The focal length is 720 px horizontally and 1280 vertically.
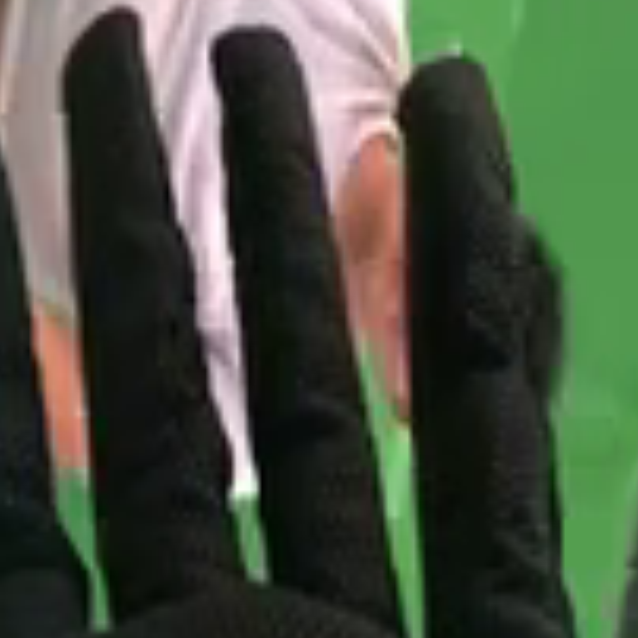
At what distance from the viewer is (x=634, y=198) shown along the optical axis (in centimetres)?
161.7

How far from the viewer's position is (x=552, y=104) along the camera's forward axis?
156.5 cm

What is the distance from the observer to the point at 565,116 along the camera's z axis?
157.3cm

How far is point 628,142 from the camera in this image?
1610mm

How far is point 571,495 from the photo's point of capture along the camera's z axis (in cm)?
154.2

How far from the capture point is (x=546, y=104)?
1.561m

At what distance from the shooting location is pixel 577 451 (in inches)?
61.01

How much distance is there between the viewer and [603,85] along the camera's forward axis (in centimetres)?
159.0
